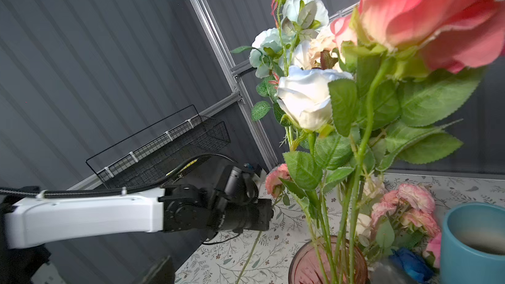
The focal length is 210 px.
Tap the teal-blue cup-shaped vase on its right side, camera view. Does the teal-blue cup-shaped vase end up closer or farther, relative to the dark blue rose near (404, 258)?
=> closer
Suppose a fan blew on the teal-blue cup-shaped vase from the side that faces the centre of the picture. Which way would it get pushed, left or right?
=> right
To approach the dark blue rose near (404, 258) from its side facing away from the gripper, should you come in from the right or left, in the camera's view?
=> right
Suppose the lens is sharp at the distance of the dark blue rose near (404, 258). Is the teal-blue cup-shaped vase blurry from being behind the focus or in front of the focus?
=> in front of the focus
